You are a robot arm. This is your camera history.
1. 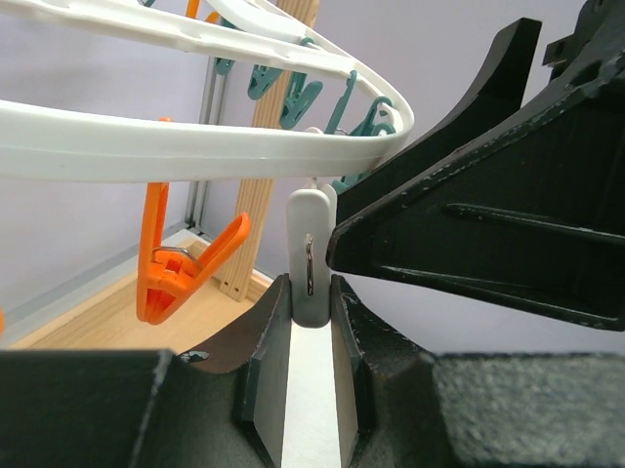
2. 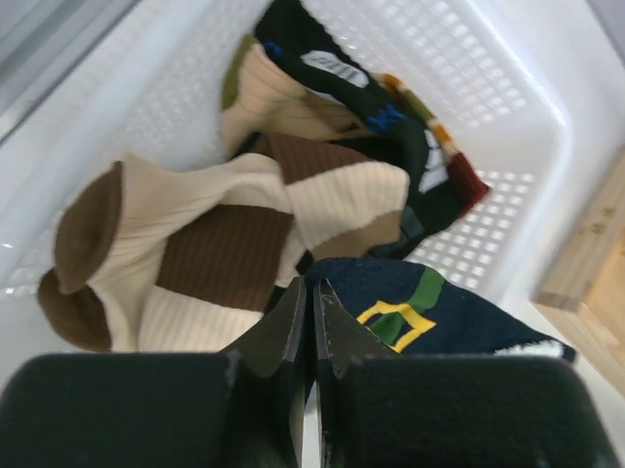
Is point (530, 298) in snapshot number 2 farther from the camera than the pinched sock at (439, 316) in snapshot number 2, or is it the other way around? Point (530, 298) in snapshot number 2.
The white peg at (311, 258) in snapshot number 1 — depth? It's about 0.133 meters away.
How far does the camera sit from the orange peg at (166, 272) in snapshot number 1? The camera is 0.119 meters from the orange peg at (166, 272) in snapshot number 1.
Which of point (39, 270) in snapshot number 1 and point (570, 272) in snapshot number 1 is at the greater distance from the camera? Point (39, 270) in snapshot number 1 is farther.
